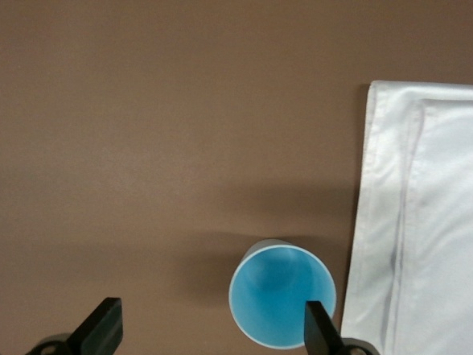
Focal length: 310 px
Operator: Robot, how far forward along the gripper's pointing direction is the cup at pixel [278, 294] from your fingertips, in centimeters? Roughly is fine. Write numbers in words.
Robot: fourteen centimetres
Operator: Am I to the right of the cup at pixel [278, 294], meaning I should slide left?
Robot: no
